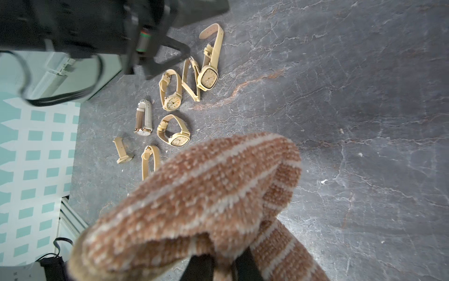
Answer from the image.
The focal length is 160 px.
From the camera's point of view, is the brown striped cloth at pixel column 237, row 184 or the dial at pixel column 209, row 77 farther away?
The dial, by depth.

